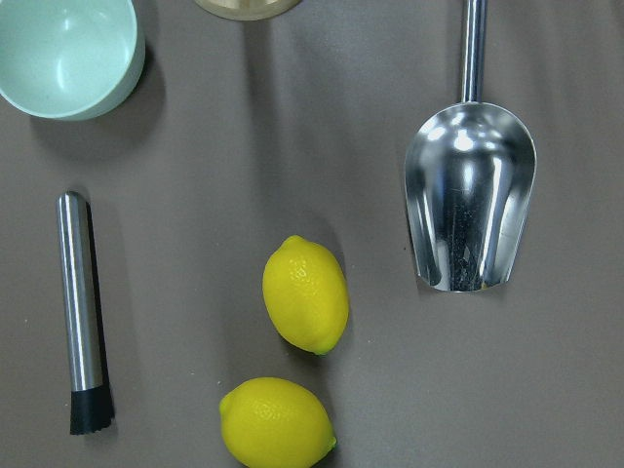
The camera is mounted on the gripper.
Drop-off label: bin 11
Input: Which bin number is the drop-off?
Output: The drop-off is bin 11.
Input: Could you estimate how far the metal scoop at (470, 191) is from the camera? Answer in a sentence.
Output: The camera is 34.8 centimetres from the metal scoop at (470, 191).
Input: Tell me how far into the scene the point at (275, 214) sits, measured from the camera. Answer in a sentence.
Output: It's about 39.4 centimetres away.
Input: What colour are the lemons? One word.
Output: Yellow
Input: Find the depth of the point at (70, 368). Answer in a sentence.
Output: The point at (70, 368) sits about 38.4 centimetres away.
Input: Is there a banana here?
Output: No, there's no banana.
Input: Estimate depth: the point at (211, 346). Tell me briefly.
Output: About 39.3 centimetres from the camera.
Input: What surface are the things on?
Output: A plain grey-brown surface
